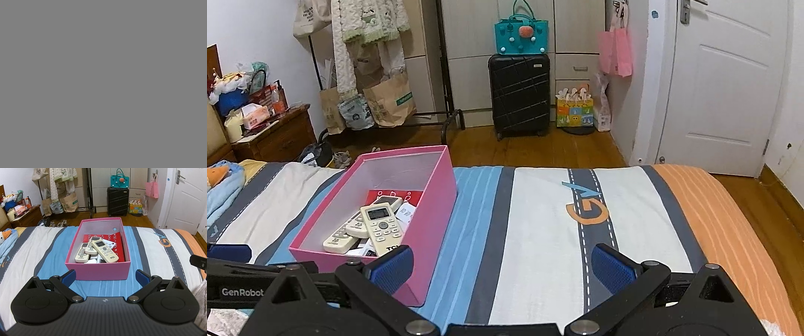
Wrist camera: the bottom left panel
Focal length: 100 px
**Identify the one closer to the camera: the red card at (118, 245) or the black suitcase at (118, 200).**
the red card

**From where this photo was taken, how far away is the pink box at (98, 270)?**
299 millimeters

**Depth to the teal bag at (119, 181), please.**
1241 millimeters

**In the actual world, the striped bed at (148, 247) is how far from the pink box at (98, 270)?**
296 millimeters

